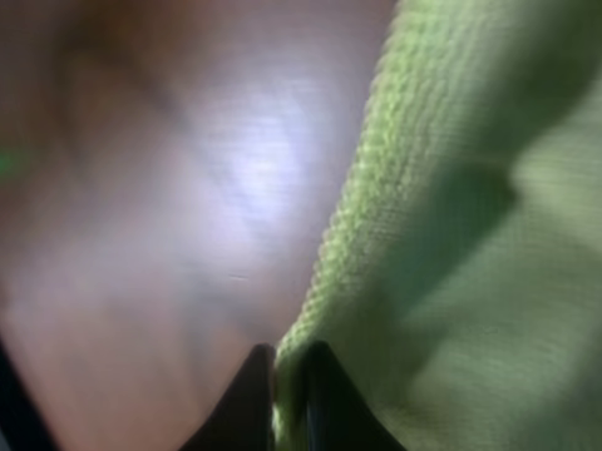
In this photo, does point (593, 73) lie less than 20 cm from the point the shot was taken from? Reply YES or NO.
YES
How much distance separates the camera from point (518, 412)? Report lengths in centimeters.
Close to 11.2 cm.
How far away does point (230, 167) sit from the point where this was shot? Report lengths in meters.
Roughly 0.134 m from the viewpoint.
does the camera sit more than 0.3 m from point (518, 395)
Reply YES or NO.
NO
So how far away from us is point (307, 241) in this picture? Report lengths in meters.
Close to 0.128 m.
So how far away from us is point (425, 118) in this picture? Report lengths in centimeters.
Somewhere near 10.3 cm.
